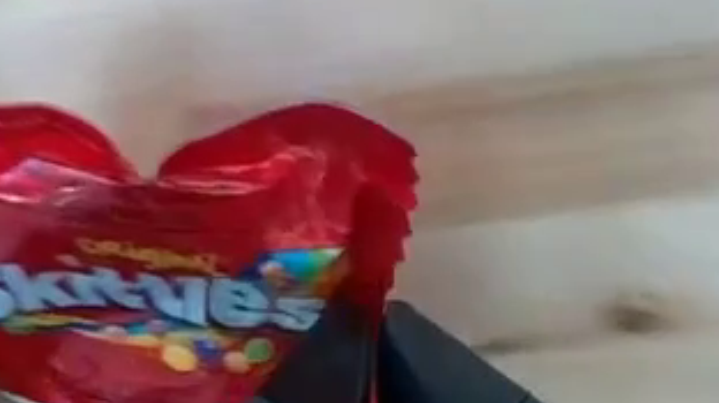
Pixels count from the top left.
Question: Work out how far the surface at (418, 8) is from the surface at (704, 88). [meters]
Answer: approx. 0.042 m

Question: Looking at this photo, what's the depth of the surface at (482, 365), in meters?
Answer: approx. 0.084 m

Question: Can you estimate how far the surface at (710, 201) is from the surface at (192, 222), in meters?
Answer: approx. 0.075 m

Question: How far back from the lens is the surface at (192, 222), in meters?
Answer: approx. 0.101 m

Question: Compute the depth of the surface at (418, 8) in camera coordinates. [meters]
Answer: approx. 0.115 m

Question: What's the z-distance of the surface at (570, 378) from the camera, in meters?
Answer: approx. 0.120 m

